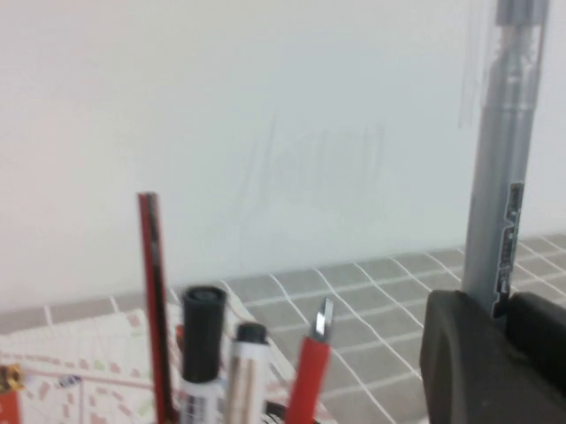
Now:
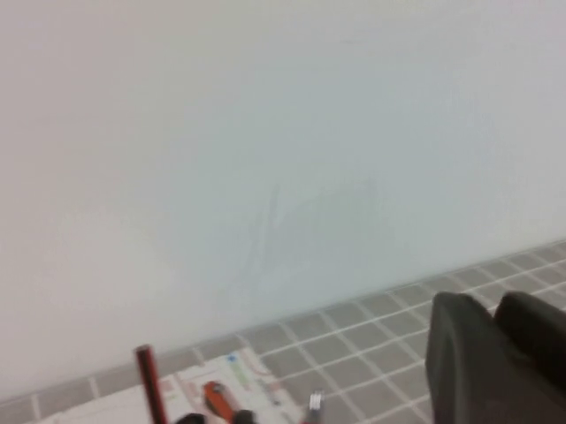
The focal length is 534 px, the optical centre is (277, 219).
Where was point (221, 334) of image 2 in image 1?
[203, 276]
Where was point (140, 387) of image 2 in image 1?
[102, 319]
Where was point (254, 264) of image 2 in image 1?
[250, 200]
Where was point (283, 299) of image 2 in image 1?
[277, 247]
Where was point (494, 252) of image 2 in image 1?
hidden
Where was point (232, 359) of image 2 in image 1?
hidden
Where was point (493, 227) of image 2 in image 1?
hidden
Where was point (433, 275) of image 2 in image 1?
[441, 246]
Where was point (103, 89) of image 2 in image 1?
out of view
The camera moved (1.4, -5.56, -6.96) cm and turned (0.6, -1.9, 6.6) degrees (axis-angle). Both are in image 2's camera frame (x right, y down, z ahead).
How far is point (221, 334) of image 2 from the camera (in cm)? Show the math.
Match in image 1: (203, 276)
Lens distortion: small
With the camera's turn undone = (203, 276) rotated by (-0.6, 1.9, -6.6) degrees = (228, 289)
Shift in y = 289 - 334 = -45 px
Pixels from centre = 289 - 219 = 70 px
Depth = (focal length * move down - pixels from centre * move ahead) / shift = (534 * (-5.56) - 70 * (-6.96)) / (-45) = (-2969.04 - (-487.2)) / (-45) = -2481.84 / (-45) = 55.2 cm
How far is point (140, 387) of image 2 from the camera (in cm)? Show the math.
Match in image 1: (102, 319)
Lens distortion: small
With the camera's turn undone = (102, 319) rotated by (-0.6, 1.9, -6.6) degrees = (134, 342)
Shift in y = 342 - 387 = -45 px
Pixels from centre = 342 - 219 = 123 px
Depth = (focal length * move down - pixels from centre * move ahead) / shift = (534 * (-5.56) - 123 * (-6.96)) / (-45) = (-2969.04 - (-856.08)) / (-45) = -2112.96 / (-45) = 47.0 cm
